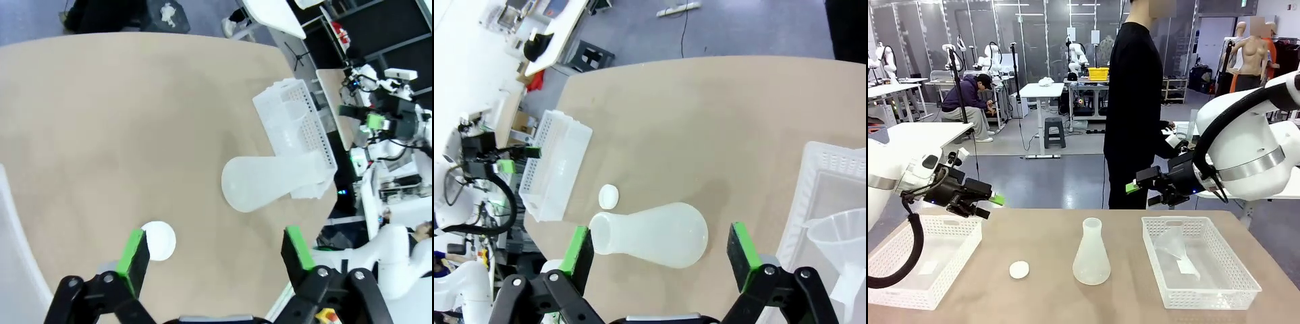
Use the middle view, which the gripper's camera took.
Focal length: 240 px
- farther one between pixel (x=637, y=233) and pixel (x=737, y=182): pixel (x=737, y=182)
- farther one between pixel (x=592, y=100) and pixel (x=684, y=11): pixel (x=684, y=11)
- farther one between pixel (x=642, y=12) and pixel (x=739, y=174): pixel (x=642, y=12)
- pixel (x=529, y=204) camera range (inches): 26.1
- pixel (x=529, y=204) to pixel (x=739, y=174) dist (inches): 23.6
- dist pixel (x=737, y=182) to pixel (x=592, y=100) (inches): 19.0
